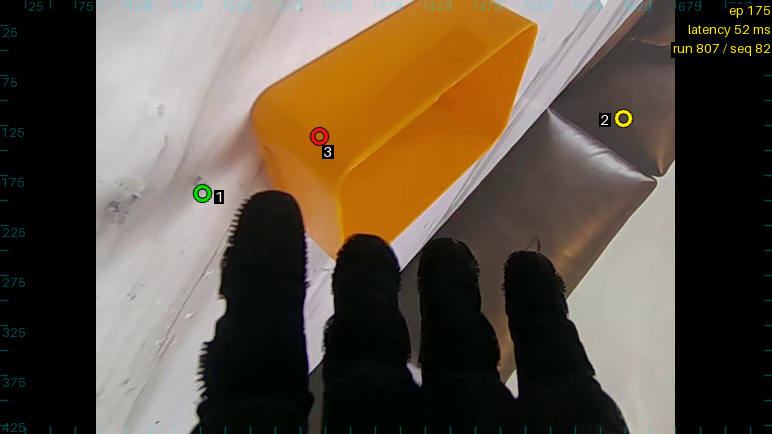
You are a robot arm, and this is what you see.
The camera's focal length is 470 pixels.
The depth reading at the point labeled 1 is 24.1 cm.
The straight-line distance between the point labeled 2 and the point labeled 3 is 59.1 cm.
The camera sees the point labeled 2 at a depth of 64.9 cm.
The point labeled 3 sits 21.1 cm from the camera.
